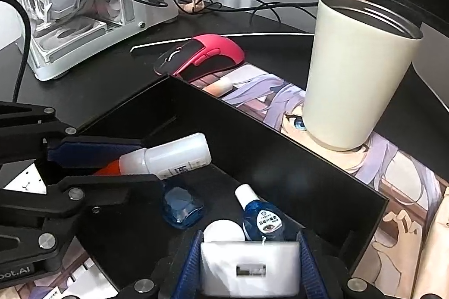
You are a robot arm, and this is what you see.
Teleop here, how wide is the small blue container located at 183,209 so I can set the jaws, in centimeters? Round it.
3 cm
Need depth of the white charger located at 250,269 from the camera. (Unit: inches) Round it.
4 in
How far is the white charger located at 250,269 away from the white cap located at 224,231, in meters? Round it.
0.08 m
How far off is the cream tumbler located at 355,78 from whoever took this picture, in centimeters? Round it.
17 cm
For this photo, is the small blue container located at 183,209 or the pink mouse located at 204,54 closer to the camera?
the small blue container
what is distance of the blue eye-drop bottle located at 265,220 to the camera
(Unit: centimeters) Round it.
17 cm
